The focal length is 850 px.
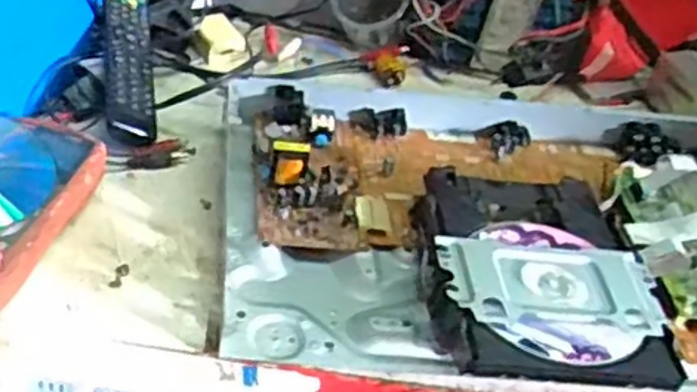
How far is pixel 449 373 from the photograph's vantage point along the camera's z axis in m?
0.539

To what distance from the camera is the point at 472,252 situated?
0.563 metres

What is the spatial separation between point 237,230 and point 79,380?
0.495 ft

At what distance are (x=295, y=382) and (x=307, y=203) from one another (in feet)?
0.448

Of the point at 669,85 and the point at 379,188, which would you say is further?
the point at 669,85

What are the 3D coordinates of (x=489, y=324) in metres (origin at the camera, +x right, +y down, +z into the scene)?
(0.081, 0.076, 0.525)

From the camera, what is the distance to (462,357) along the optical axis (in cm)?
51.3

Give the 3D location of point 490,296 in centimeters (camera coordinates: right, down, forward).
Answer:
(8.3, 6.1, 53.6)

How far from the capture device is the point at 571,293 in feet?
1.815

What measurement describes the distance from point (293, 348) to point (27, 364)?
163mm

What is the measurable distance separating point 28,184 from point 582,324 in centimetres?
36.3

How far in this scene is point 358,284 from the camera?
577mm

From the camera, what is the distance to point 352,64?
791mm

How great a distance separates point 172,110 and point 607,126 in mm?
350

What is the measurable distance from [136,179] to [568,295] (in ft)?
1.011

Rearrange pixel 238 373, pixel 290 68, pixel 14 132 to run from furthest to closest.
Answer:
1. pixel 290 68
2. pixel 14 132
3. pixel 238 373

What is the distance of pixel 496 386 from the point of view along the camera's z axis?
0.541 metres

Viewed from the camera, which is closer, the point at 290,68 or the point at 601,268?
the point at 601,268

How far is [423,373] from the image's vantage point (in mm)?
537

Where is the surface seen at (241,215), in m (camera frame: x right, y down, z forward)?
(-0.074, 0.013, 0.587)

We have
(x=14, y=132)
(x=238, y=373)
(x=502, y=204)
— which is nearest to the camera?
(x=238, y=373)

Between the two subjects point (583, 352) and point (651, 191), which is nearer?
point (583, 352)

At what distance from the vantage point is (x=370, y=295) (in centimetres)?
57.3
